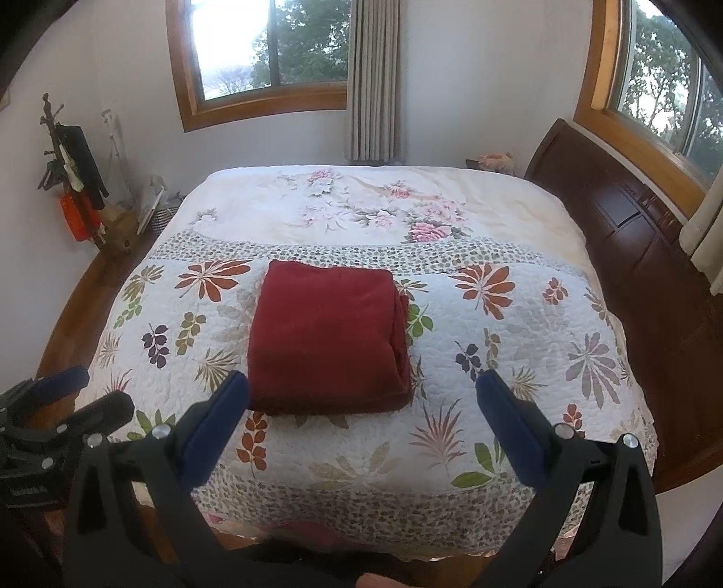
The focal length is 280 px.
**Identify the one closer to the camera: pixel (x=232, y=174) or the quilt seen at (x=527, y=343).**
The quilt seen at (x=527, y=343).

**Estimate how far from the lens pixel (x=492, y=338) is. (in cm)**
Pixel (x=492, y=338) sits about 50.9 cm away.

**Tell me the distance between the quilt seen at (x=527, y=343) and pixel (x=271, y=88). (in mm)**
The distance is about 2146 mm.

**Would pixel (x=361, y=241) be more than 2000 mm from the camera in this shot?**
No.

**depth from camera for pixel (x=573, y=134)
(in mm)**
It's about 953 mm away.

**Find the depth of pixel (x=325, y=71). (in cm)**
Maybe 143.5 cm.

